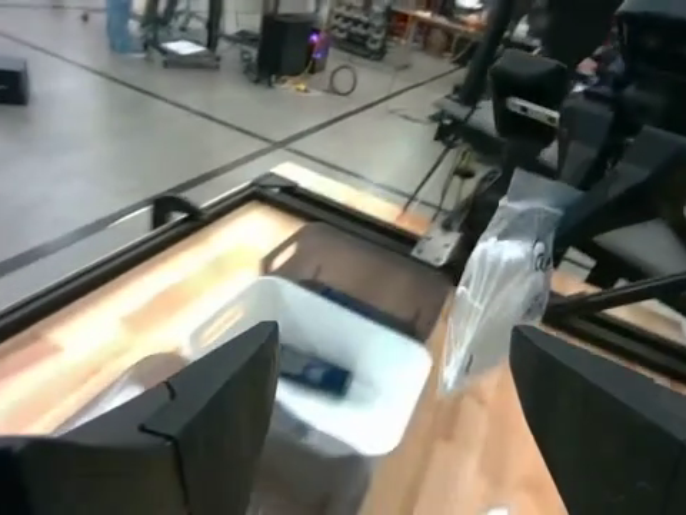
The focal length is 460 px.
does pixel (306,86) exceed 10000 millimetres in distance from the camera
No.
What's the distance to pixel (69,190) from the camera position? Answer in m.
Its depth is about 2.265 metres.
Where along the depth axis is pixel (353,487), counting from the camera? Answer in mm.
About 349 millimetres from the camera.
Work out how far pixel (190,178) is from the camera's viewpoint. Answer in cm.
About 261.6 centimetres.
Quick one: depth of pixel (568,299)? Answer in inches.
Depth: 25.3 inches.
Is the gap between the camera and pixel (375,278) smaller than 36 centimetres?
No.
